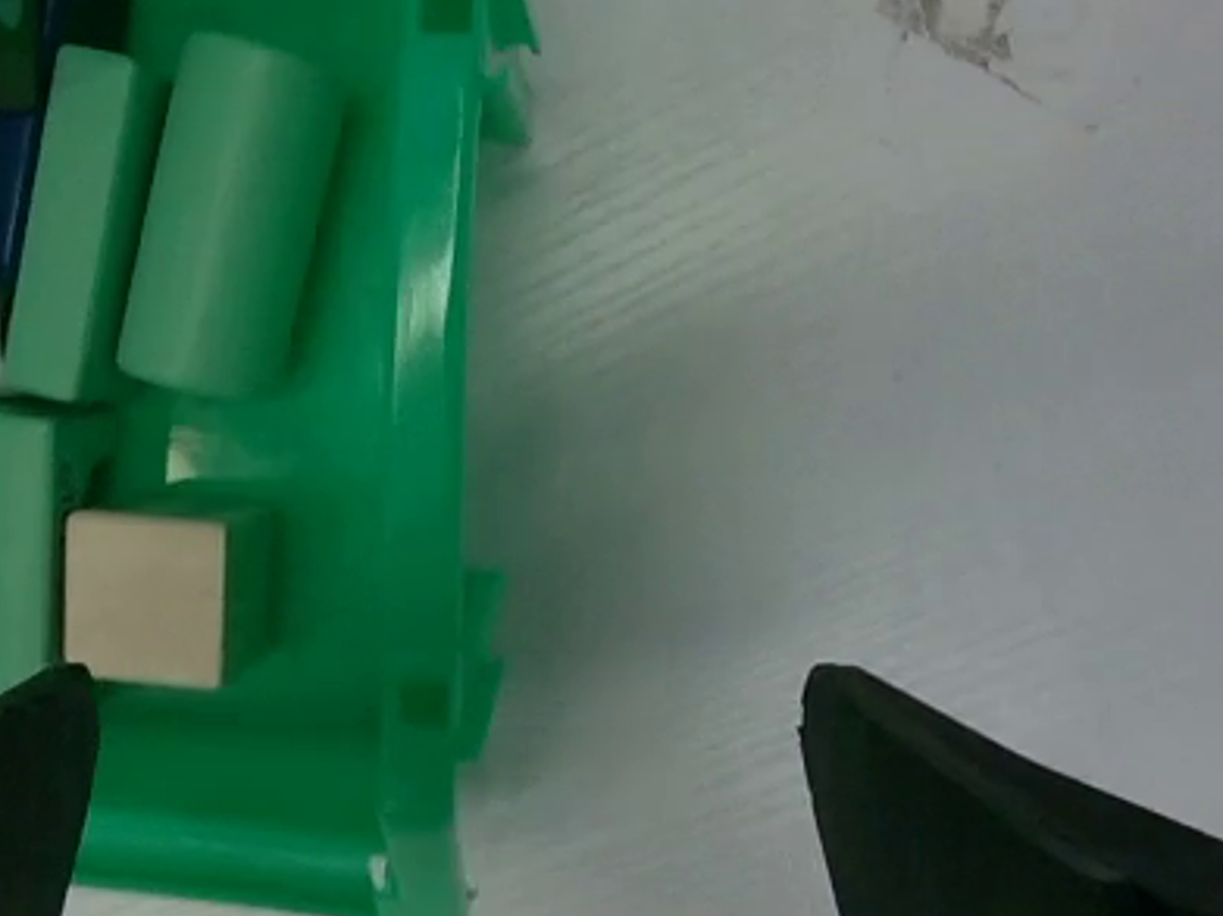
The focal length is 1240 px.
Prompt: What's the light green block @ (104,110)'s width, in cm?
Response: 1.8cm.

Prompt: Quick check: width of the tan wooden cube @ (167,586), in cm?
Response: 3.8cm.

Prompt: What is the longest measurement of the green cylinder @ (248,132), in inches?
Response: 2.3in.

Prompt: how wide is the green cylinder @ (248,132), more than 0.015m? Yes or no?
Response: Yes.

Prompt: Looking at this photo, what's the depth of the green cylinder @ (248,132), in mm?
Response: 203mm.

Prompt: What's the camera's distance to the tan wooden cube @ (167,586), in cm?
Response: 21.4cm.

